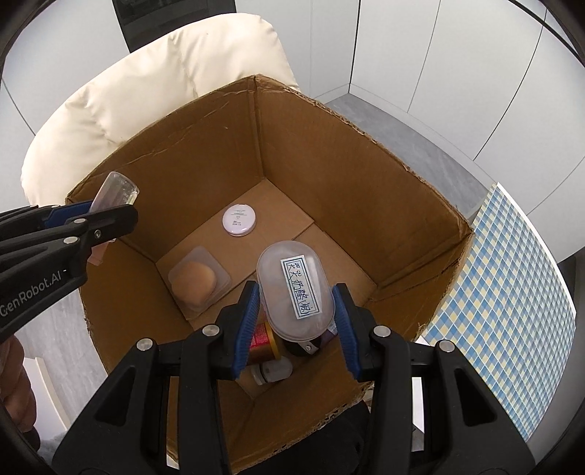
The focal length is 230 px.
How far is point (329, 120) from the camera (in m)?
0.200
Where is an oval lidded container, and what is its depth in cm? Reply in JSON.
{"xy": [294, 292], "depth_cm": 10.8}
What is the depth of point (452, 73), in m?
0.666
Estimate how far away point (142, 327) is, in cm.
17.6
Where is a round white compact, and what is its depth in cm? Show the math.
Location: (240, 220)
Edges: (222, 220), (256, 220)
Span in pixels = 256 − 222 = 34 px
Physical span ≈ 5.8 cm
Depth = focal length × physical span / span in pixels = 230 × 5.8 / 34 = 39.2 cm
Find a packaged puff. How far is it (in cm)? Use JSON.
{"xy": [197, 280], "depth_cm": 28.7}
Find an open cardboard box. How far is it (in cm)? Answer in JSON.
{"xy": [366, 154], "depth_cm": 19.3}
